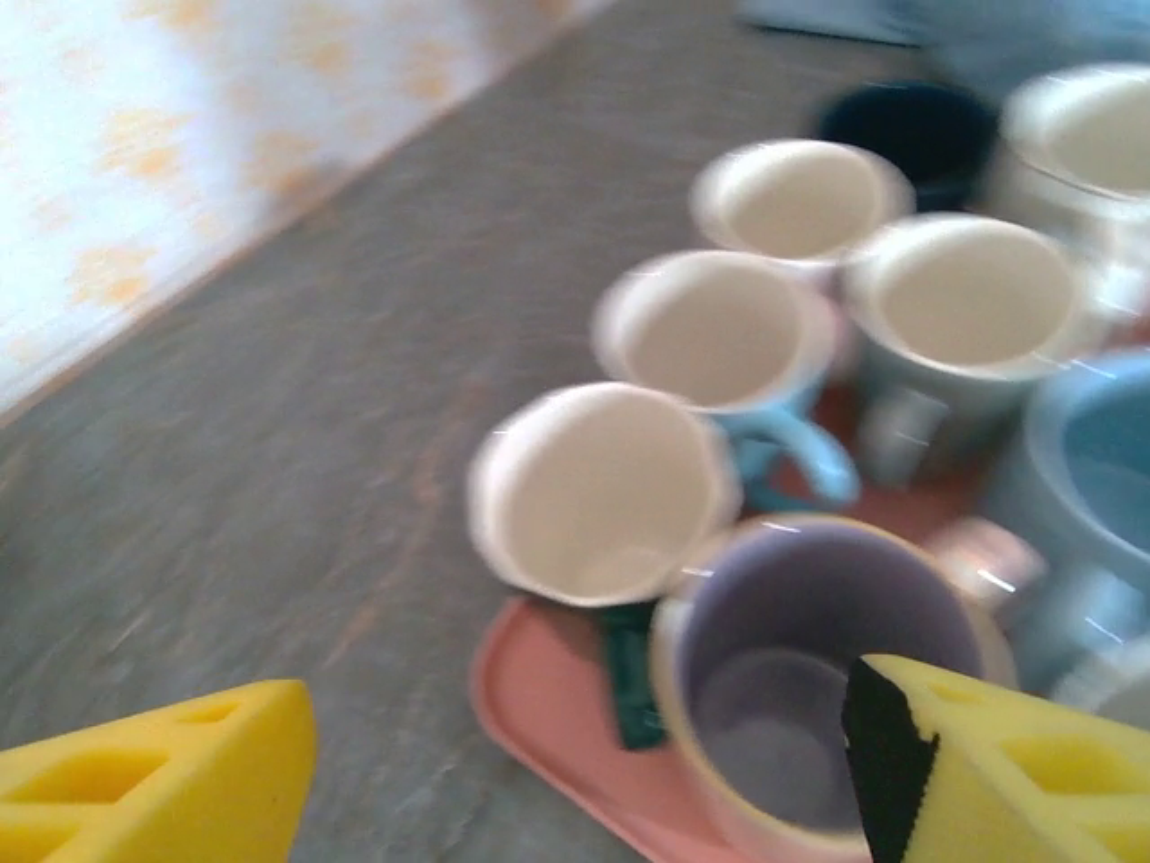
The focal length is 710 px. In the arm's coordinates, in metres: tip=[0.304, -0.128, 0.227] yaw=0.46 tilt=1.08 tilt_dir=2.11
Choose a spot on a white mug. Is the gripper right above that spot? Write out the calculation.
White mug: at (967, 306)
Going straight down, the gripper lands at: (667, 853)
Error right in the image ≈ 0.134 m
Error up in the image ≈ 0.174 m
Image right, in the arm's axes = (cos(yaw), sin(yaw)) = (cos(0.46), sin(0.46)) = (0.896, 0.444)
Image up, in the arm's axes = (-sin(yaw), cos(yaw)) = (-0.444, 0.896)
Move = error right × image right + error up × image up = 0.134 × (0.896, 0.444) + 0.174 × (-0.444, 0.896) = (0.043, 0.215) m
Target = tip + move = (0.304, -0.128) + (0.043, 0.215) = (0.347, 0.087) m
Distance to move = √(0.043² + 0.215²) = 0.219 m
Lined up (within 0.02 m)? 0.219 ≥ 0.02, so no
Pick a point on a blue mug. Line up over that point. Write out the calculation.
Blue mug: at (716, 331)
Going straight down, the gripper lands at: (667, 853)
Error right in the image ≈ 0.039 m
Error up in the image ≈ 0.183 m
Image right, in the arm's axes = (cos(yaw), sin(yaw)) = (cos(0.46), sin(0.46)) = (0.896, 0.444)
Image up, in the arm's axes = (-sin(yaw), cos(yaw)) = (-0.444, 0.896)
Move = error right × image right + error up × image up = 0.039 × (0.896, 0.444) + 0.183 × (-0.444, 0.896) = (-0.046, 0.181) m
Target = tip + move = (0.304, -0.128) + (-0.046, 0.181) = (0.258, 0.053) m
Distance to move = √((-0.046)² + 0.181²) = 0.187 m
Already lined up (within 0.02 m)? 0.187 ≥ 0.02, so no
